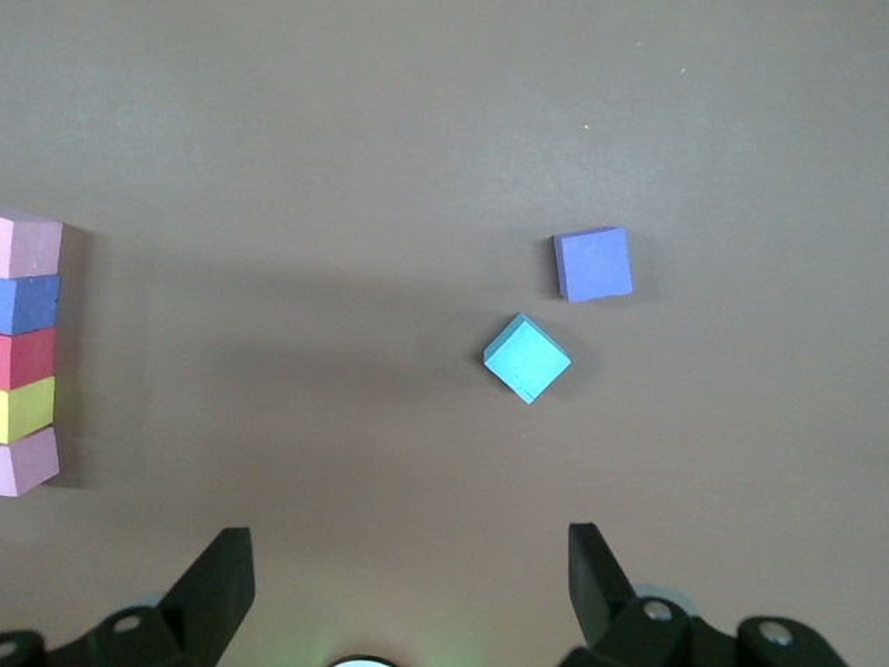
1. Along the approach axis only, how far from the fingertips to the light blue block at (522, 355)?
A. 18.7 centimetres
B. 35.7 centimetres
B
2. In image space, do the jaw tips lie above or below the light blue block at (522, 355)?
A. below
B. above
A
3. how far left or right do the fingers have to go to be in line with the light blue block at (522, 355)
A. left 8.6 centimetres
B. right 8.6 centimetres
B
